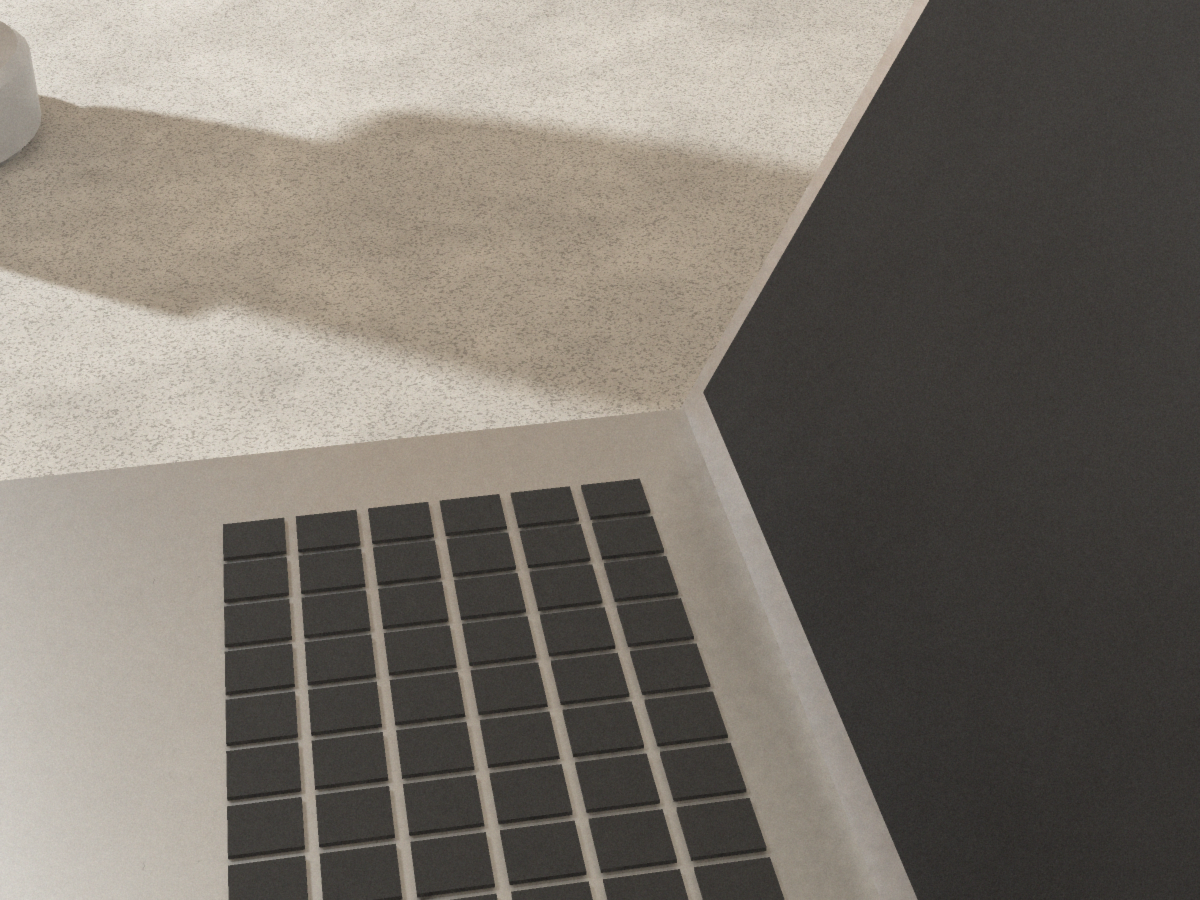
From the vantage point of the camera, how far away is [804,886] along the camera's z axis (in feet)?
1.399

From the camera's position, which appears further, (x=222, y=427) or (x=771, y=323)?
(x=222, y=427)

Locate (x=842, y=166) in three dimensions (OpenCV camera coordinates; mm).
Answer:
(64, -75, 552)

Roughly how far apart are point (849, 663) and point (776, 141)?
367mm

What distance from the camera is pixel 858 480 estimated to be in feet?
1.599

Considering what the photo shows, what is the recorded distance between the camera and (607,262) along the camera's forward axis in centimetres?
70.6

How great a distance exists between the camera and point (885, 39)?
2.897 ft

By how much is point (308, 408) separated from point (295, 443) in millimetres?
20

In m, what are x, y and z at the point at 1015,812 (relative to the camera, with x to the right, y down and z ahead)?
(0.078, 0.068, 0.390)

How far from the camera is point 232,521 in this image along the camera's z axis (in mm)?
551

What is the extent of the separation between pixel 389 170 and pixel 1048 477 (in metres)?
0.413

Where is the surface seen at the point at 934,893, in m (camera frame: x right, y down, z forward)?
(0.065, 0.086, 0.405)

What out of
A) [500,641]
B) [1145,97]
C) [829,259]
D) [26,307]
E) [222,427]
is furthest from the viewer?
[26,307]

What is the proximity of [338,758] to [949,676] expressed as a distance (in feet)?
0.448

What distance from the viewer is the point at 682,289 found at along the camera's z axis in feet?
2.254

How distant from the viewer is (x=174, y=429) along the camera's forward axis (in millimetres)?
617

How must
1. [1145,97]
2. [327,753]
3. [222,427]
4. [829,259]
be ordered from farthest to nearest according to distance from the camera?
[222,427] → [829,259] → [327,753] → [1145,97]

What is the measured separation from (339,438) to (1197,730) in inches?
12.47

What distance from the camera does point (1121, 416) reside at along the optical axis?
40.1 cm

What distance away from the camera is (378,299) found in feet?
2.253

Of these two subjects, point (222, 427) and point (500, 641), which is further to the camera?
point (222, 427)

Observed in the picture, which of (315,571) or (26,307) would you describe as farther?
(26,307)

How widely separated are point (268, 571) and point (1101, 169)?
228mm
